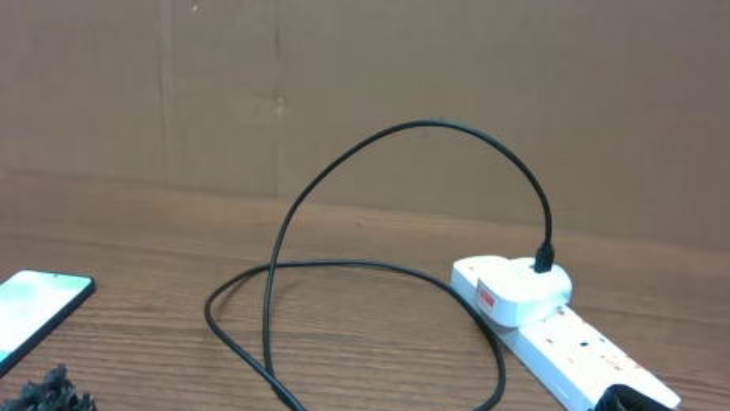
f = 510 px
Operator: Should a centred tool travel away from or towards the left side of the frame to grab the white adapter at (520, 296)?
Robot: away from
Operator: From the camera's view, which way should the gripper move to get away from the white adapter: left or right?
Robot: left
